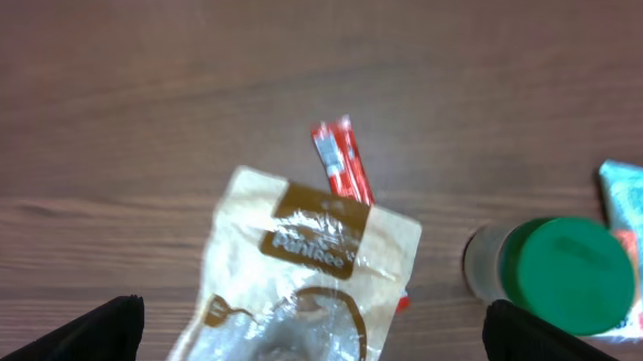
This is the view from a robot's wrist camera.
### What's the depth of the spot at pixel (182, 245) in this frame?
The camera sees the spot at pixel (182, 245) at a depth of 287 mm.

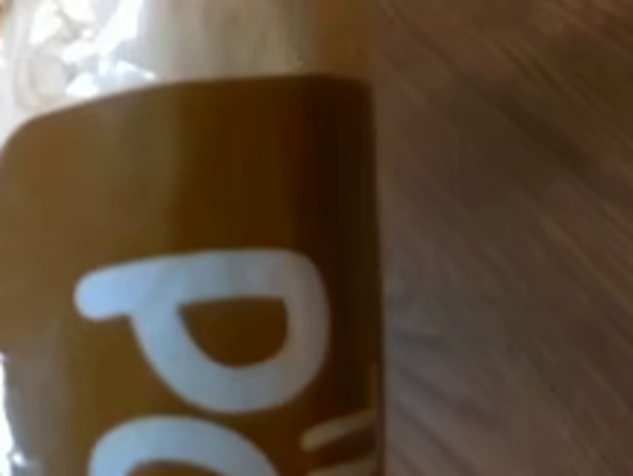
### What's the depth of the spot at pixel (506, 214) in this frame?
The camera sees the spot at pixel (506, 214) at a depth of 385 mm.

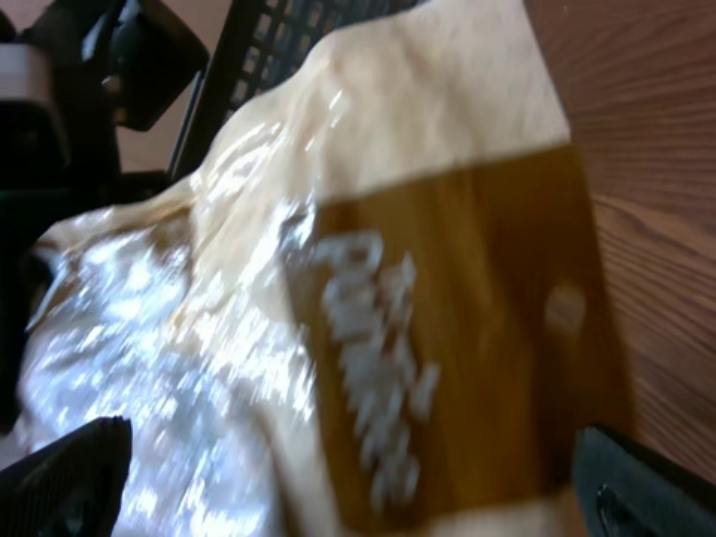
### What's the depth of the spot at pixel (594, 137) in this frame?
The camera sees the spot at pixel (594, 137) at a depth of 340 mm.

